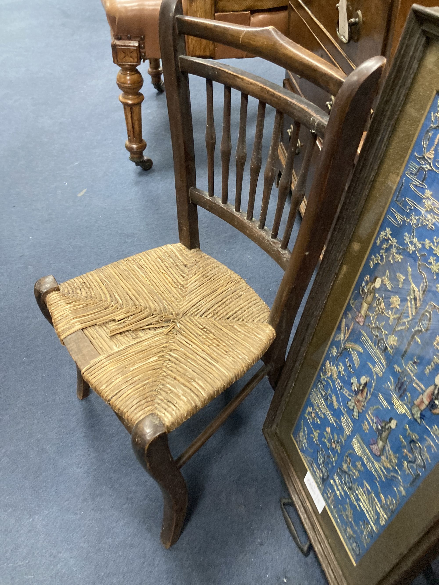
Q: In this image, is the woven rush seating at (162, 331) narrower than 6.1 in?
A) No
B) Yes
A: A
